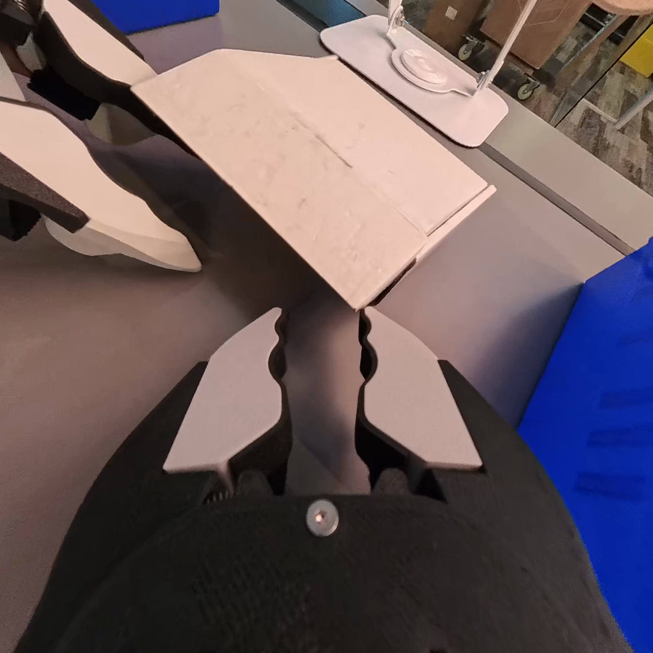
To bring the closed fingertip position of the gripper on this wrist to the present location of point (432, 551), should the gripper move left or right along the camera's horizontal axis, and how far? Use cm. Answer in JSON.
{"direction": "right", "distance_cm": 1.9}

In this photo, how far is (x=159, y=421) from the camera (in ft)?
0.240

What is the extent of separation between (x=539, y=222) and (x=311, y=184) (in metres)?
0.286

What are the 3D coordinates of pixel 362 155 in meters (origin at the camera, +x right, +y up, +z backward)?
(0.017, 0.083, -0.133)

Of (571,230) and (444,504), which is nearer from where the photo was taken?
(444,504)

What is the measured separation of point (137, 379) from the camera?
0.443 ft

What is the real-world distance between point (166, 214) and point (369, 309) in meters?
0.148

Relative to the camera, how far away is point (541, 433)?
0.153m

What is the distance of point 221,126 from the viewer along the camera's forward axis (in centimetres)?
13.3

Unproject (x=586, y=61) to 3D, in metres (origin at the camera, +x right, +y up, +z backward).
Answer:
(2.605, 2.656, -2.745)

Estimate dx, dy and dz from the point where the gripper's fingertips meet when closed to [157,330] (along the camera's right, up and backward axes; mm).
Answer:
(-89, -9, -1)

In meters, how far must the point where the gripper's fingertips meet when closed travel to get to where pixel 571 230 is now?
0.314

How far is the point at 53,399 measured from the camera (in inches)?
4.86

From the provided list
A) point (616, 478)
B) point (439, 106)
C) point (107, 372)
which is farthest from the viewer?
point (439, 106)

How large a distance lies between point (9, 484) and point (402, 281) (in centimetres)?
22.7

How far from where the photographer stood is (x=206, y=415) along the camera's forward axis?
7.5 cm

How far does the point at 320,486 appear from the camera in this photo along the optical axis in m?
0.137

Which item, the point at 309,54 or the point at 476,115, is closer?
the point at 309,54

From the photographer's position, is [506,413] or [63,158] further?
[506,413]

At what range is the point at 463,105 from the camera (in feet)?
1.093

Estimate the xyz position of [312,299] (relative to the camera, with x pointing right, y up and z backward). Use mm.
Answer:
(-9, 18, -178)

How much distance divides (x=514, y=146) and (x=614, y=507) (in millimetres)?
391

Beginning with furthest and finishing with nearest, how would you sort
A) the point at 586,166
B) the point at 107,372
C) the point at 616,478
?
1. the point at 586,166
2. the point at 107,372
3. the point at 616,478

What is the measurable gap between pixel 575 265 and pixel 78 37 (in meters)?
0.387

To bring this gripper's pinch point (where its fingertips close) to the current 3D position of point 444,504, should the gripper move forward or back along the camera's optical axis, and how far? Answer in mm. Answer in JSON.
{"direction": "back", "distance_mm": 93}

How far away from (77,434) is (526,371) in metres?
0.267

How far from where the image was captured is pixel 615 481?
10.2 cm
